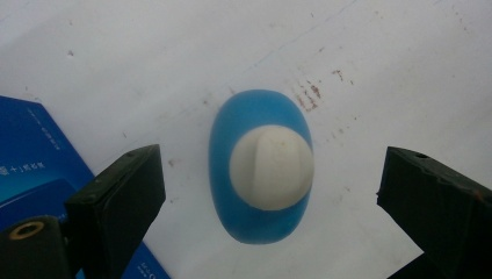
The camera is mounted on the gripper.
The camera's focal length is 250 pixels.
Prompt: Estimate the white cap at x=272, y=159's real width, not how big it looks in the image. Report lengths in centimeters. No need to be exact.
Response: 3 centimeters.

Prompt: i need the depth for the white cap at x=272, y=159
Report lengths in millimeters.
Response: 86 millimeters.

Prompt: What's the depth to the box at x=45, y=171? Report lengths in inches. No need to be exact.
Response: 8 inches.

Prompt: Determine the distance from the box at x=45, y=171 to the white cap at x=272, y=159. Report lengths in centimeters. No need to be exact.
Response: 21 centimeters.

